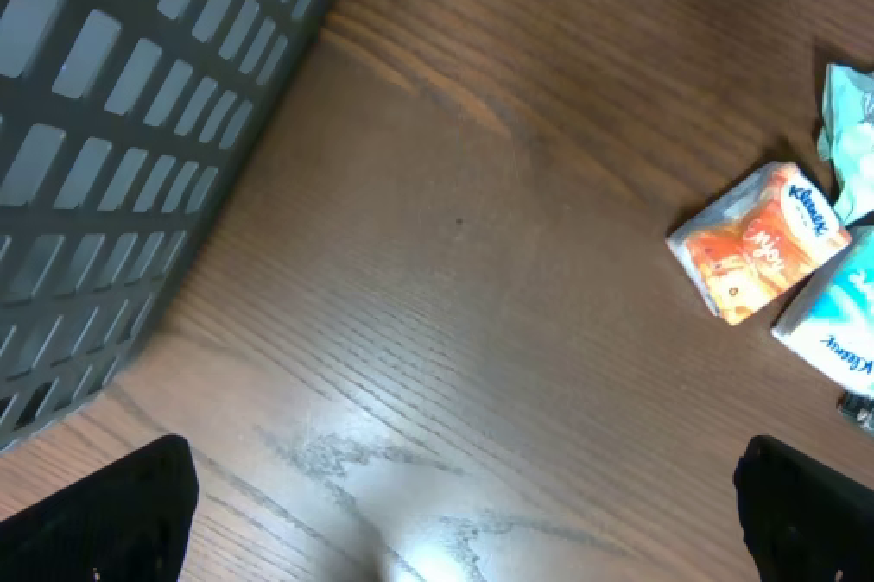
Q1. Is the teal Kleenex pack at (873, 303) leftward or rightward of the gripper?
A1. right

Q2. Is the teal Kleenex pack at (873, 303) still farther away than 0.1m along the line the tool tip is pointing?
A2. Yes.

Q3. From the wrist camera, does the orange packet show up left or right of the gripper?
A3. right

Q4. How far is the orange packet from where the picture was taken? In meters, please. Number only.
A4. 0.272

